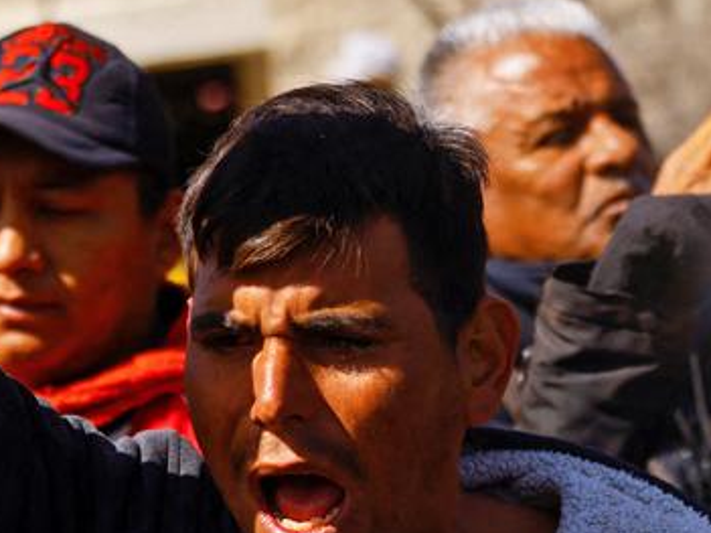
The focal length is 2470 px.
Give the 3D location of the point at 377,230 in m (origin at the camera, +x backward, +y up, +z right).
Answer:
(-2.52, 0.04, 0.02)

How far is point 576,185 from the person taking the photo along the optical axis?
14.6ft

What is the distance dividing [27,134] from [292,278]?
1046 mm

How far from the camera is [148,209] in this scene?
11.8ft

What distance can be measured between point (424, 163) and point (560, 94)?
6.51ft

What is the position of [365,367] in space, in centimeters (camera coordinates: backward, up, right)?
(-248, -10, 1)

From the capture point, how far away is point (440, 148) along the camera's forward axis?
261 centimetres

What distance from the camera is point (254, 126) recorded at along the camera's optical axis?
100 inches

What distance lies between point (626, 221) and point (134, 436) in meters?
1.06

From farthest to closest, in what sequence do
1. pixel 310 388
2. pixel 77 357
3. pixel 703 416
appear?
pixel 703 416 > pixel 77 357 > pixel 310 388

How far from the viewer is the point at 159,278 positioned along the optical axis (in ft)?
11.9

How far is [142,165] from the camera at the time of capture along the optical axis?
356cm

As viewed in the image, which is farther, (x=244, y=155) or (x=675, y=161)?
(x=675, y=161)

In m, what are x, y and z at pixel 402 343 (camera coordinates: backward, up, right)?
(-2.50, -0.08, 0.05)

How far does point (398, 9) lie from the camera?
17433mm

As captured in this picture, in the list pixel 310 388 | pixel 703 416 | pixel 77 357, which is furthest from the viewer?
pixel 703 416

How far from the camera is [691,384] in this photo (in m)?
4.34

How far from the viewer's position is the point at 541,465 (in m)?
2.80

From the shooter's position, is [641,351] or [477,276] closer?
[477,276]

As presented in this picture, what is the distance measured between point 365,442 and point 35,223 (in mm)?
1159

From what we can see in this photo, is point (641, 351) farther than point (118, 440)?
Yes

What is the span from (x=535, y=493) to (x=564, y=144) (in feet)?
5.91

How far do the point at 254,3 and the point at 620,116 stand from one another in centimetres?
1375
